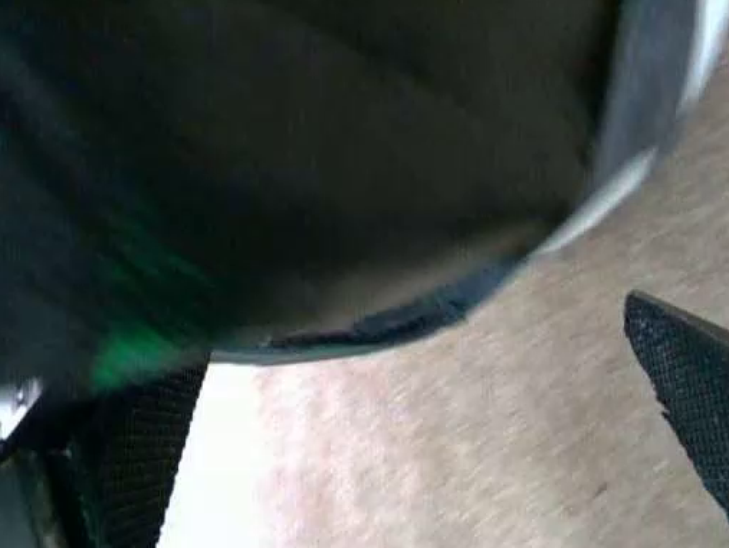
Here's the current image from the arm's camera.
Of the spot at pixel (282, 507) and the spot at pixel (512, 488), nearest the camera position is the spot at pixel (512, 488).
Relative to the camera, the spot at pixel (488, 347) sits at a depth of 26.4 cm.
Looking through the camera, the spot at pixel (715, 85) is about 18.3 cm away.
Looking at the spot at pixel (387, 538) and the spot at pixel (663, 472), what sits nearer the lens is the spot at pixel (663, 472).
